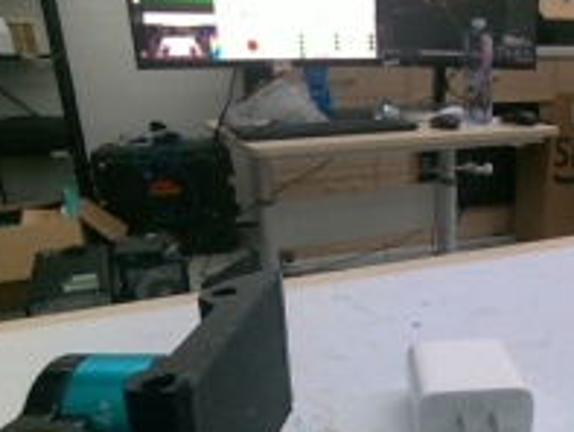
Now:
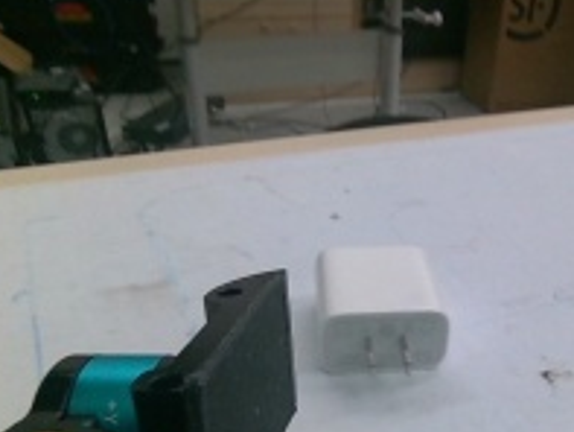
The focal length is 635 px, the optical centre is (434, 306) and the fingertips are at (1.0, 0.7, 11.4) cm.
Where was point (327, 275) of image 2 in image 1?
[417, 364]
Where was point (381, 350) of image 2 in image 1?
[473, 427]
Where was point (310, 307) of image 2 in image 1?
[405, 397]
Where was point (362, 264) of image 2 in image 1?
[448, 353]
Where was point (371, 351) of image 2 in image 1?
[463, 429]
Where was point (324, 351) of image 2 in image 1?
out of view
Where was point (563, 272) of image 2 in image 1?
out of view
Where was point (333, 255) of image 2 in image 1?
[420, 347]
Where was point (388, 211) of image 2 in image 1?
[465, 318]
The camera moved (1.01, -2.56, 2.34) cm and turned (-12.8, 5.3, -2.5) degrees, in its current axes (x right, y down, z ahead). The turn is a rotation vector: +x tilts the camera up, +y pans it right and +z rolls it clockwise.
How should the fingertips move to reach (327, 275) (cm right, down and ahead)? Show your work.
Same point in image 1: (417, 364)
Lens distortion: small
Corrected for the turn = (417, 364) rotated by (12.8, -5.3, 2.5) degrees = (358, 219)
Parallax in y = 219 - 275 = -56 px
Pixels from centre = 219 - 306 = -87 px
Depth = (focal length * move down - pixels from centre * move ahead) / parallax = (635 * (-2.56) - (-87) * 2.34) / (-56) = (-1625.6 - (-203.58)) / (-56) = -1422.02 / (-56) = 25.4 cm
Right of the camera = (x - centre x) * depth / focal length = (327 - 434) * 25.4 / 635 = -4.3 cm
Down from the camera = (y - centre y) * depth / focal length = (275 - 306) * 25.4 / 635 = -1.2 cm
Offset = (right, down, depth) - fingertips = (-4.3, -1.2, 25.4) - (1.0, 0.7, 11.4) = (-5.3, -1.9, 14.0) cm
Is that point where the fingertips would close? no
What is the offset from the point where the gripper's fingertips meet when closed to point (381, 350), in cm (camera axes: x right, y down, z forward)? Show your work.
Same point in image 1: (473, 427)
Lens distortion: small
Corrected for the turn = (473, 427) rotated by (12.8, -5.3, 2.5) degrees = (412, 284)
Parallax in y = 284 - 350 = -66 px
Pixels from centre = 284 - 306 = -22 px
Depth = (focal length * move down - pixels from centre * move ahead) / parallax = (635 * (-2.56) - (-22) * 2.34) / (-66) = (-1625.6 - (-51.48)) / (-66) = -1574.12 / (-66) = 23.9 cm
Right of the camera = (x - centre x) * depth / focal length = (381 - 434) * 23.9 / 635 = -2.0 cm
Down from the camera = (y - centre y) * depth / focal length = (350 - 306) * 23.9 / 635 = 1.7 cm
Offset = (right, down, depth) - fingertips = (-2.0, 1.7, 23.9) - (1.0, 0.7, 11.4) = (-3.0, 1.0, 12.5) cm
Is that point where the fingertips would close? no
